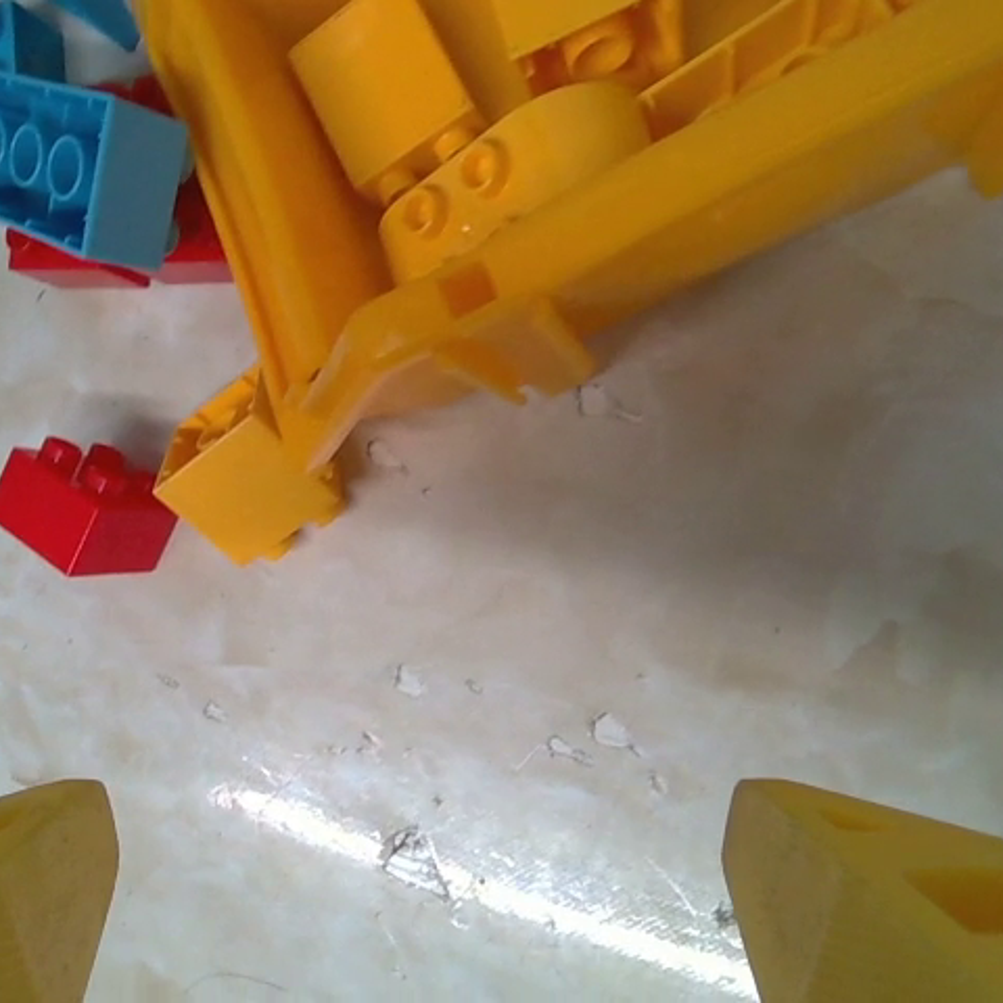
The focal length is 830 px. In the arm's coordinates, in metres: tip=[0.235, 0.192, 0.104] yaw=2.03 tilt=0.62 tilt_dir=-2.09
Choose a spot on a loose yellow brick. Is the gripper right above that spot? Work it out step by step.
Loose yellow brick: pixel (245, 477)
Going straight down, the gripper lands at: (579, 690)
Gap right in the image ≈ -0.068 m
Gap up in the image ≈ 0.048 m
Image right, in the arm's axes = (cos(yaw), sin(yaw)) = (cos(2.03), sin(2.03)) = (-0.443, 0.896)
Image up, in the arm's axes = (-sin(yaw), cos(yaw)) = (-0.896, -0.443)
Move = gap right × image right + gap up × image up = -0.068 × (-0.443, 0.896) + 0.048 × (-0.896, -0.443) = (-0.013, -0.082) m
Target = tip + move = (0.235, 0.192) + (-0.013, -0.082) = (0.222, 0.110) m
Length of the move = √((-0.013)² + (-0.082)²) = 0.083 m
Lined up (within 0.02 m)? 0.083 ≥ 0.02, so no
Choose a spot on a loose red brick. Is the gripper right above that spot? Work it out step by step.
Loose red brick: pixel (84, 508)
Going straight down, the gripper lands at: (579, 690)
Gap right in the image ≈ -0.108 m
Gap up in the image ≈ 0.041 m
Image right, in the arm's axes = (cos(yaw), sin(yaw)) = (cos(2.03), sin(2.03)) = (-0.443, 0.896)
Image up, in the arm's axes = (-sin(yaw), cos(yaw)) = (-0.896, -0.443)
Move = gap right × image right + gap up × image up = -0.108 × (-0.443, 0.896) + 0.041 × (-0.896, -0.443) = (0.011, -0.115) m
Target = tip + move = (0.235, 0.192) + (0.011, -0.115) = (0.246, 0.077) m
Length of the move = √(0.011² + (-0.115)²) = 0.116 m
Lined up (within 0.02 m)? 0.116 ≥ 0.02, so no
